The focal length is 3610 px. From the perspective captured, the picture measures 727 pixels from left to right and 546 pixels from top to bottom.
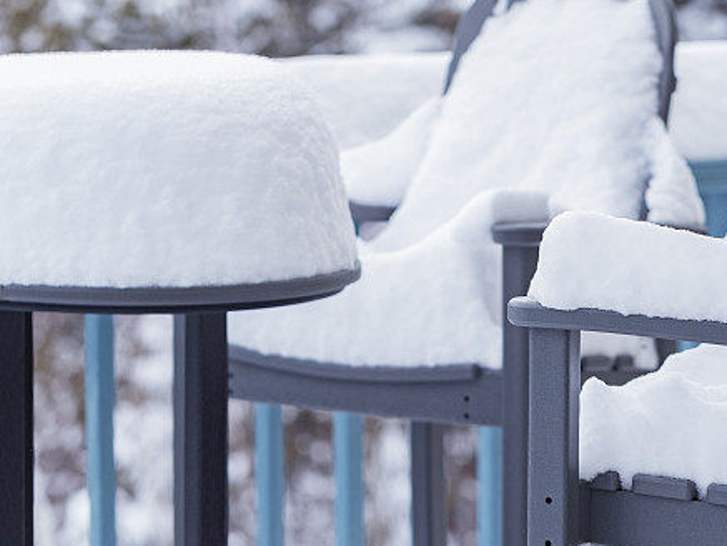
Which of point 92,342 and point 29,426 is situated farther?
point 92,342

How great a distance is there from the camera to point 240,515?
21.1m

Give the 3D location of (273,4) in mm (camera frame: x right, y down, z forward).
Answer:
(-594, -1777, 23924)

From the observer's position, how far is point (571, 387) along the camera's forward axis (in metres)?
3.43

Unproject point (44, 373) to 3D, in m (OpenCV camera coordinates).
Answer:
(-1.98, 0.62, 22.45)

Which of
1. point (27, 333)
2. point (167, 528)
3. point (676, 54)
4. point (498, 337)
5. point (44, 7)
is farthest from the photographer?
point (44, 7)

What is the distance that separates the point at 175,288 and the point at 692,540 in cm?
56

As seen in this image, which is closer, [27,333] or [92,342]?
[27,333]

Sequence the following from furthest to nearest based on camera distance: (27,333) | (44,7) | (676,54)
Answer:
(44,7) → (676,54) → (27,333)

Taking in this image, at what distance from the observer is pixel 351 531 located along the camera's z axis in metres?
5.94

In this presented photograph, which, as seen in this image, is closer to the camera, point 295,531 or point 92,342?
point 92,342

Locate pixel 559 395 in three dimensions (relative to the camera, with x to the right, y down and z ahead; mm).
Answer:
(186, 116, 3422)

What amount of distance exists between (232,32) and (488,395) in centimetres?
1942

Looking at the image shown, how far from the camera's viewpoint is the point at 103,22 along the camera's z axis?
79.6ft

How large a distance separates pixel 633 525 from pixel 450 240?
123cm

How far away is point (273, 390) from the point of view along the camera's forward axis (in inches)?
190

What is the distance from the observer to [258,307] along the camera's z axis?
130 inches

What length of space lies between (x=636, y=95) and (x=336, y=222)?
1583 mm

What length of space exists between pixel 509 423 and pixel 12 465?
0.88 metres

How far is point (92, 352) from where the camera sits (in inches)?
219

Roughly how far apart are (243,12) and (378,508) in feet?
16.1

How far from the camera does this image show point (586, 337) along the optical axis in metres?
4.64

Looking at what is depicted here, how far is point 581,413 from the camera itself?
354cm
